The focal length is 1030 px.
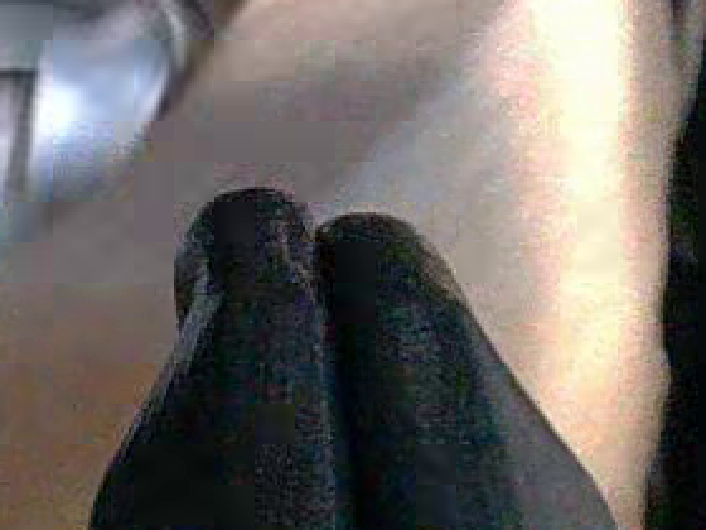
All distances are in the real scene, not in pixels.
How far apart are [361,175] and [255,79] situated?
6.8 cm

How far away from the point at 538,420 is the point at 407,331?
0.011 meters

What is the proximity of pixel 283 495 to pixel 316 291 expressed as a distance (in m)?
0.023

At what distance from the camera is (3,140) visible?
2.001ft

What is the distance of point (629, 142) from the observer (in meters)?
0.273

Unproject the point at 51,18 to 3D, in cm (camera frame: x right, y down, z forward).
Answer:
(-16.8, -13.6, 54.6)

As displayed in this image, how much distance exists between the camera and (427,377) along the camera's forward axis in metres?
0.071

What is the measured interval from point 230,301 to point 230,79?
0.573 ft

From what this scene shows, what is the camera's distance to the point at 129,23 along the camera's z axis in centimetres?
51.5

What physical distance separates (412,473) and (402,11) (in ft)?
0.624

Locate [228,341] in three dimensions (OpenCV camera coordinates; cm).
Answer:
(-0.9, 0.5, 7.3)

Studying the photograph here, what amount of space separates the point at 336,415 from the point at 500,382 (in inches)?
0.47

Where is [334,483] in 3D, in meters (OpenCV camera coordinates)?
(-0.001, 0.013, 0.065)

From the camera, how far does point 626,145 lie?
27.3 cm

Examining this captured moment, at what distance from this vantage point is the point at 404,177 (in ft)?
0.614

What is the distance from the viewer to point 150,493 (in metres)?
0.067

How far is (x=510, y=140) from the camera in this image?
0.218m

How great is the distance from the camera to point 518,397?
74 millimetres
